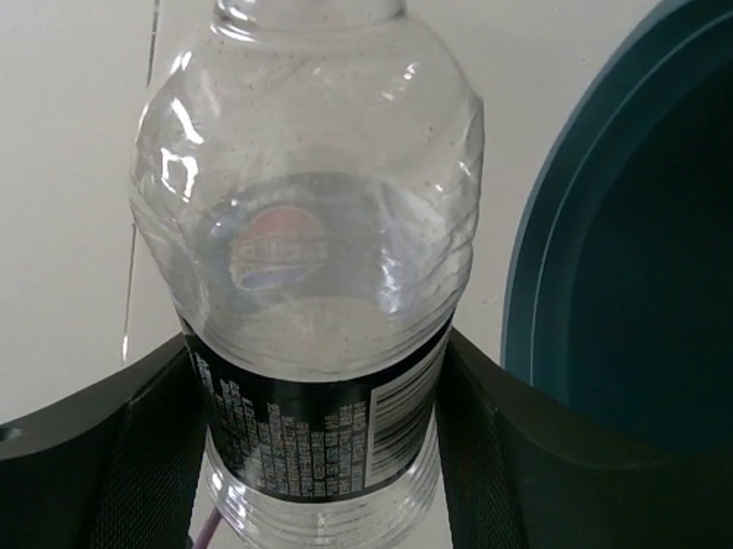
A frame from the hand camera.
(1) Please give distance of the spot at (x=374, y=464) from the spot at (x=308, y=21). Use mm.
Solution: Estimated: 77 mm.
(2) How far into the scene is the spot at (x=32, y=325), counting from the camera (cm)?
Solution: Close to 62.4 cm.
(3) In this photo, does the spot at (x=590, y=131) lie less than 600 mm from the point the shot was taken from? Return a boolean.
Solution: true
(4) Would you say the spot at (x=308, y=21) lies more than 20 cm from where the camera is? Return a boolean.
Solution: false
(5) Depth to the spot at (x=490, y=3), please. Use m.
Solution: Approximately 0.516 m.
